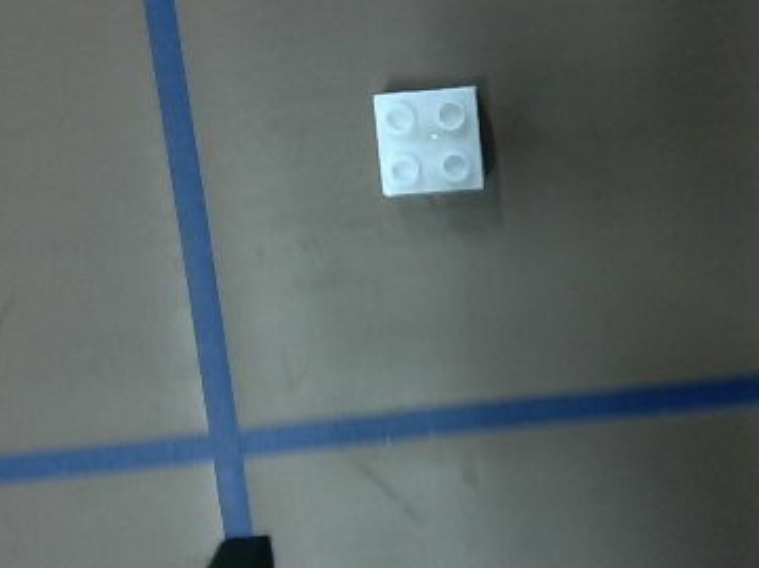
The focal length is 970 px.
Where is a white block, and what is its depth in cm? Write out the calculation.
Position in the image: (427, 135)
Opposite edges: (379, 146), (480, 137)
Size in pixels = √((480 - 379)² + (146 - 137)²) = 101 px
Physical size ≈ 3.1 cm
Depth = focal length · physical size / size in pixels = 970 · 3.1 / 101 = 29.8 cm
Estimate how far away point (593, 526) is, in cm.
31.7
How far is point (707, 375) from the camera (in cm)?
31.1
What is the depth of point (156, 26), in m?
0.300
